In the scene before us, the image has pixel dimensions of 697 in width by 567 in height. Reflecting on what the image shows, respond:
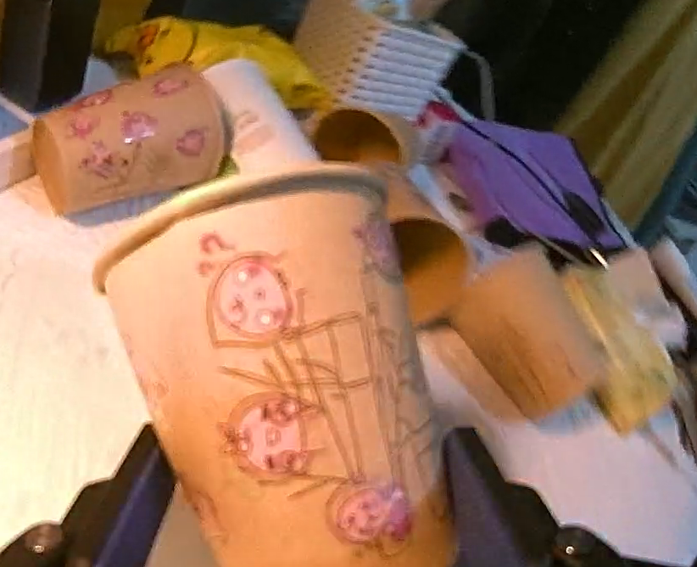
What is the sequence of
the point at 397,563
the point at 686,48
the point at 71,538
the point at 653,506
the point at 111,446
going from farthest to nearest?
the point at 686,48
the point at 653,506
the point at 111,446
the point at 397,563
the point at 71,538

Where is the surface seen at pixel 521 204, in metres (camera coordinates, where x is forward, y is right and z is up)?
(0.440, 0.152, 0.070)

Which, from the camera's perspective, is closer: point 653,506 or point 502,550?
point 502,550

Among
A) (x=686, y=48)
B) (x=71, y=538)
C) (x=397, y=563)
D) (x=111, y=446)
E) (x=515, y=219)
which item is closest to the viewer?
(x=71, y=538)

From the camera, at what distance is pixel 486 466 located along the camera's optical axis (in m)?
0.099

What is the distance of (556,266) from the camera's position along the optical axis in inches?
16.66

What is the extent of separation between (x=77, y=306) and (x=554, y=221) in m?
0.394

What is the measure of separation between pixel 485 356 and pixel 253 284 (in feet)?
0.749

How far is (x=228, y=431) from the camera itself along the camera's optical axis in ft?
0.299

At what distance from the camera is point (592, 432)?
323mm

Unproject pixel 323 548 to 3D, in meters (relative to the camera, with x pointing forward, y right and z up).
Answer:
(0.091, -0.004, -0.050)

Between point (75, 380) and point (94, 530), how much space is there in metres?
0.130

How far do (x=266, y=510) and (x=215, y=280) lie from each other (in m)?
0.044

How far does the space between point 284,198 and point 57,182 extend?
7.08 inches

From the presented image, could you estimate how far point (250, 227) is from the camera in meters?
0.091

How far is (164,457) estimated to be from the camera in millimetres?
104

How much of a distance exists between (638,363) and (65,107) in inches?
14.93

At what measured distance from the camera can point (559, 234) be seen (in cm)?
44.0

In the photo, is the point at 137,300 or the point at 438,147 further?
the point at 438,147

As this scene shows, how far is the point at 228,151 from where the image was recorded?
0.275 metres

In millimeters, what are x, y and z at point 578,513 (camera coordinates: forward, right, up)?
(268, 140, -133)

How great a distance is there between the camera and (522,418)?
296 millimetres

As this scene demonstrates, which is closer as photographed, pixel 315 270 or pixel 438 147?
pixel 315 270
